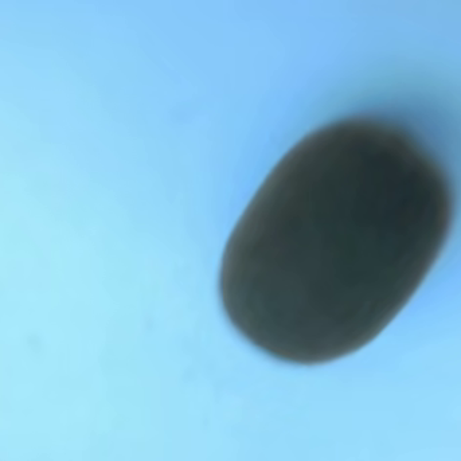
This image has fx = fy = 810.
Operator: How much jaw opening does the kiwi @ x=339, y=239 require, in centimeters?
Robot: 5.4 centimeters
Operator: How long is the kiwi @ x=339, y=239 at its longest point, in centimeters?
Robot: 7.9 centimeters
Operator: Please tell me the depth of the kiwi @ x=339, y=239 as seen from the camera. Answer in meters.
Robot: 0.218 meters
